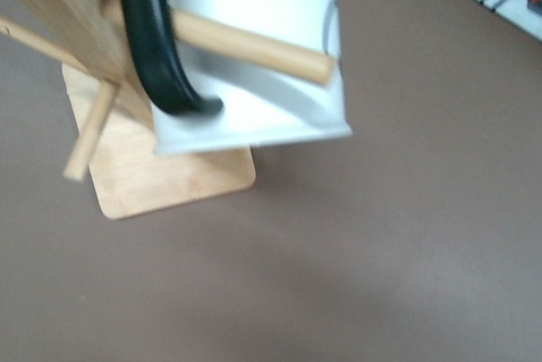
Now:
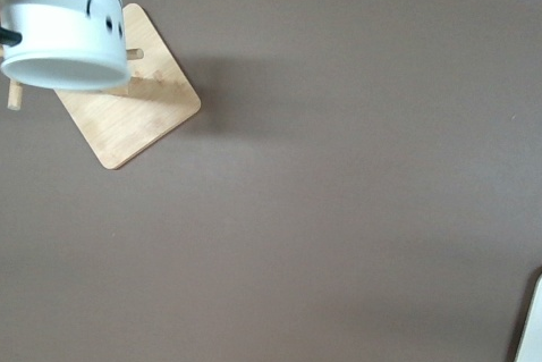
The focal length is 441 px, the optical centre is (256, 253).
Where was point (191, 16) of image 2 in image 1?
hidden
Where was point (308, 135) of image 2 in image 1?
[362, 260]
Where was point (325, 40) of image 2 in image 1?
[415, 165]
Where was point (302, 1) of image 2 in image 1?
[406, 113]
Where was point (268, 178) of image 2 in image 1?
[301, 292]
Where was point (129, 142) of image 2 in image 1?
[149, 194]
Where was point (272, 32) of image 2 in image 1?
[363, 132]
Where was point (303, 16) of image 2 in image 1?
[401, 129]
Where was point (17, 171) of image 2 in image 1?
out of view
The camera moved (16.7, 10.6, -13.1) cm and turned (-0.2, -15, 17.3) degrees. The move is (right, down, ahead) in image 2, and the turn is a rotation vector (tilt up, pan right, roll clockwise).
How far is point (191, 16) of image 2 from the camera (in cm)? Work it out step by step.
In image 1: hidden, so can't triangulate
Depth by eye ~ 56.9 cm
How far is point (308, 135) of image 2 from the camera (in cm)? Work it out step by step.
In image 1: (362, 260)
Lens distortion: small
Corrected for the turn = (362, 260) rotated by (0.2, 15, -17.3) degrees = (490, 205)
Shift in x = 490 - 308 = 182 px
Pixels from centre = 490 - 256 = 234 px
Depth = (focal length * move right - pixels from centre * move ahead) / shift = (441 * 16.7 - 234 * (-13.1)) / 182 = (7364.7 - (-3065.4)) / 182 = 10430.1 / 182 = 57.3 cm
